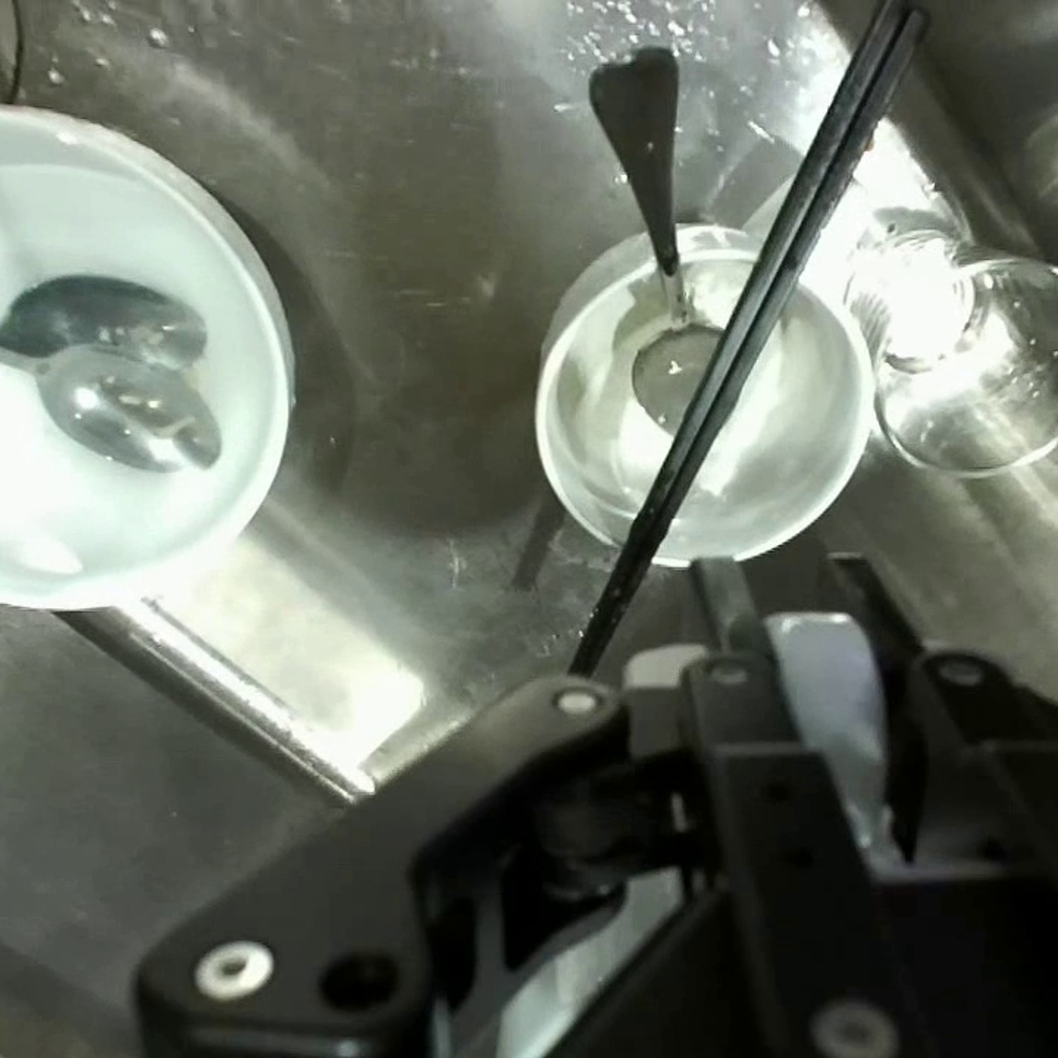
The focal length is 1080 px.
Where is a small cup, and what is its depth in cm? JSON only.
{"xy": [982, 321], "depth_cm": 40.8}
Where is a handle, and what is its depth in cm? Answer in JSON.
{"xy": [629, 85], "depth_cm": 24.1}
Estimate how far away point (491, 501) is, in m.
0.450
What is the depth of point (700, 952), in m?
0.086
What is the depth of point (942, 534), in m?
0.448
